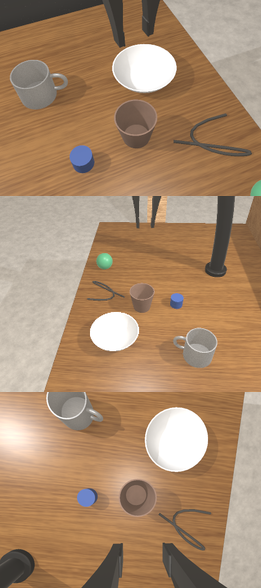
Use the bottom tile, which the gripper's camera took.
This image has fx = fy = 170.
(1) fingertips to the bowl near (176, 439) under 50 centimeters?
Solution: Yes.
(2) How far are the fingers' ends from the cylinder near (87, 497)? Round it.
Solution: 31 centimeters.
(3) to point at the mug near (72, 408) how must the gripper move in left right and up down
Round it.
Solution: 17 centimeters left / 26 centimeters up.
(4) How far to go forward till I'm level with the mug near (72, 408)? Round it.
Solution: 32 centimeters.
